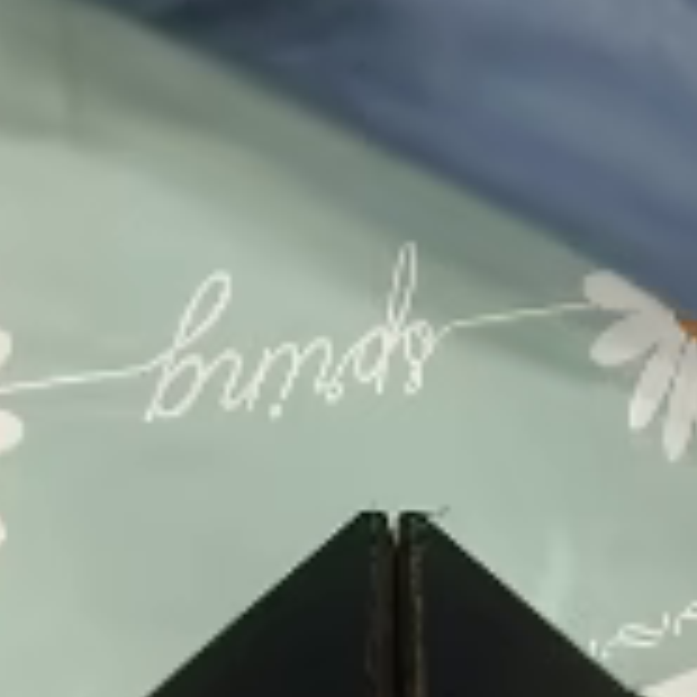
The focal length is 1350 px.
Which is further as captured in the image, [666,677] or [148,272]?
[666,677]

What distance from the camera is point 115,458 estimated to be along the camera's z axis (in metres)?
0.346

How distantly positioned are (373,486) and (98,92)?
134 millimetres

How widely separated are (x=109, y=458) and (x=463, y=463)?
0.380 ft

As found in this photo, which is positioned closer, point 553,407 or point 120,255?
point 120,255

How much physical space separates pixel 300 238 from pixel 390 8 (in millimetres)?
76

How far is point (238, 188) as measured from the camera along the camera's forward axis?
367mm

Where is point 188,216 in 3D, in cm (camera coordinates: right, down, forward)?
(-4.2, -3.5, 35.9)

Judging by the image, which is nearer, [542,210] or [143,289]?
[143,289]

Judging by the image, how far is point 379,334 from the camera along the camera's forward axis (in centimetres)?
39.3

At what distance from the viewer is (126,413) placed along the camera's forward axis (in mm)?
348

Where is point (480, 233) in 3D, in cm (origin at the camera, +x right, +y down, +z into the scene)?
(4.1, -3.6, 41.5)

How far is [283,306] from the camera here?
1.230 ft

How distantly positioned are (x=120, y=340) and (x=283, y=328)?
0.049m

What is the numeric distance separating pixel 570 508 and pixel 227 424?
13.1 centimetres

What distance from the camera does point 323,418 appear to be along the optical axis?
38.2cm

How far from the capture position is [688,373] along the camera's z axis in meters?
0.469

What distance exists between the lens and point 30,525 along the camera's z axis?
1.092 ft

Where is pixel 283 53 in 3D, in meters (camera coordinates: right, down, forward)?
(-0.018, -0.082, 0.376)

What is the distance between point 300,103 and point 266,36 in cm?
2.1

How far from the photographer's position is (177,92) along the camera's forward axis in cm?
35.7
